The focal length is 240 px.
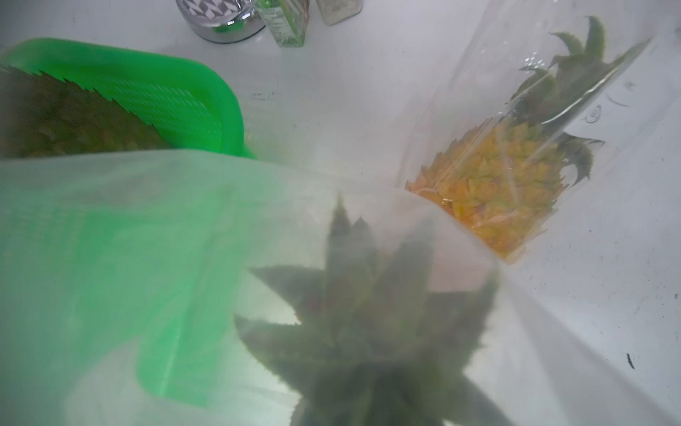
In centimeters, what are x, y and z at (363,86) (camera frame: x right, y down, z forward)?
(1.1, -14.2, 27.0)

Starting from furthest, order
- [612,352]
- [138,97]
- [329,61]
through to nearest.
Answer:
[329,61] → [138,97] → [612,352]

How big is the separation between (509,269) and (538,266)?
2.3 cm

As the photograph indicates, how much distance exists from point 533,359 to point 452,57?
28.7 cm

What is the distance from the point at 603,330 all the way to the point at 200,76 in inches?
15.46

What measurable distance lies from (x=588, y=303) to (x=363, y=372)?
24.2 cm

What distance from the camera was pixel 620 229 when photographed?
21.2 cm

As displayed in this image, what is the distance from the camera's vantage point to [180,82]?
0.677ft

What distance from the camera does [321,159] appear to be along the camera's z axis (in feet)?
0.88

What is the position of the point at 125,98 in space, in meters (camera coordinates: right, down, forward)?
(-0.223, -0.112, 0.232)

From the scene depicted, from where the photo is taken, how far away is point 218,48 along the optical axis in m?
0.31

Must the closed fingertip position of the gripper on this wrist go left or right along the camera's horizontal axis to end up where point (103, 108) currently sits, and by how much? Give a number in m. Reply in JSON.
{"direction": "left", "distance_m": 0.229}

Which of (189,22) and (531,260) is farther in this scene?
(189,22)

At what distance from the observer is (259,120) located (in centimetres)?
28.6

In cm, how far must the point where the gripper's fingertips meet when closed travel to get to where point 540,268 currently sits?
20.6

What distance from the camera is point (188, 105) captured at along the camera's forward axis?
8.91 inches

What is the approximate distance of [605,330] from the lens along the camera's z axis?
0.668 feet

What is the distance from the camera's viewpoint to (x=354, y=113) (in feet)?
0.88

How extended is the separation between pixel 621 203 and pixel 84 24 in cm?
70.2

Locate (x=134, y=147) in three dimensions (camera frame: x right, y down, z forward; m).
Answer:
(-0.205, -0.064, 0.223)

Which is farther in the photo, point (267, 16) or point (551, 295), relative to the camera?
point (267, 16)

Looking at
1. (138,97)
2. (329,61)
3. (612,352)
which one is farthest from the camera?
(329,61)

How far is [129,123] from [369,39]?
26.1cm

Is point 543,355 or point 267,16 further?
point 267,16

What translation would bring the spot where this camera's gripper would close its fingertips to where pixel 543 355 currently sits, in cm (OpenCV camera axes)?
(16.7, 6.2, 12.1)

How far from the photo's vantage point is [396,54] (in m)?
0.27

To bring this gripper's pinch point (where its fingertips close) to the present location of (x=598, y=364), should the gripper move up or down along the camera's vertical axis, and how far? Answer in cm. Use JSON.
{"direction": "down", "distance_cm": 6.8}
